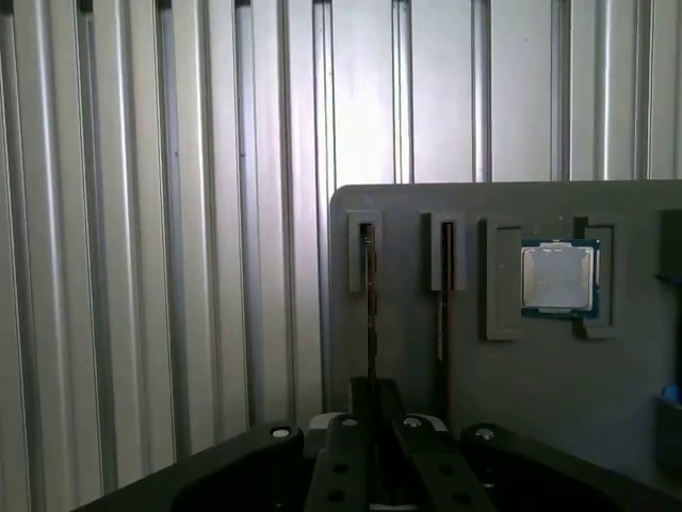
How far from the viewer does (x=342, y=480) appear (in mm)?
86

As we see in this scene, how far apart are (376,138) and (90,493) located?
0.787ft

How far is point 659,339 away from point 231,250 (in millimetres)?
216

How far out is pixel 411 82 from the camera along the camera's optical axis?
207mm

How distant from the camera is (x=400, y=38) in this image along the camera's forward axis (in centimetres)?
20.7

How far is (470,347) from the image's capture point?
206 mm

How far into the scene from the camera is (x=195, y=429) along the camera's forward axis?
219 millimetres

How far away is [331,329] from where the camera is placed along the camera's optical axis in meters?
0.211

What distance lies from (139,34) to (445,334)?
21.1cm

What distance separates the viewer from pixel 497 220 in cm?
19.7

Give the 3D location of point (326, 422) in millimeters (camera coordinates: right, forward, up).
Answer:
(-4, 121, -47)

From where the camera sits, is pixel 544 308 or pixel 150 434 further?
pixel 150 434

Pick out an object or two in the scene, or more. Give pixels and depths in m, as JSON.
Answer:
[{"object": "CPU chip", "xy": [556, 275], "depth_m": 0.196}, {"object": "grey holder tray", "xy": [554, 417], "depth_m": 0.208}]

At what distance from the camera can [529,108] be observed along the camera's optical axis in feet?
0.679

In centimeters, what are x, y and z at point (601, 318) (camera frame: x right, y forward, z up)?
(12.3, 19.7, -2.7)

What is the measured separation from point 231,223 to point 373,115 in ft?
0.292
